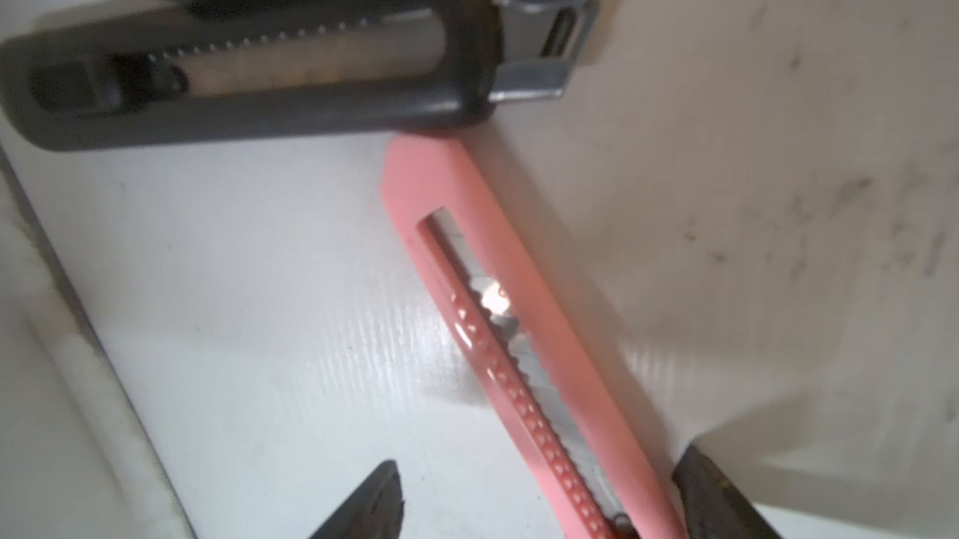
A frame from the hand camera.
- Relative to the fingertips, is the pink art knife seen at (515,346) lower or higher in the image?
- Higher
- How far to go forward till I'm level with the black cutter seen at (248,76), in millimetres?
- 31 mm
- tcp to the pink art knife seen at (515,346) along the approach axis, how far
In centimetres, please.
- 1.4 cm
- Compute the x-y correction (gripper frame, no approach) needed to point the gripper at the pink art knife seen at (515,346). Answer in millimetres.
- 4 mm left / 30 mm up
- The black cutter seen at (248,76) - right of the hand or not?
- No
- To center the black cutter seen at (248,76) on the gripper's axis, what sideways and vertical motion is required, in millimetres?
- 64 mm left / 86 mm up
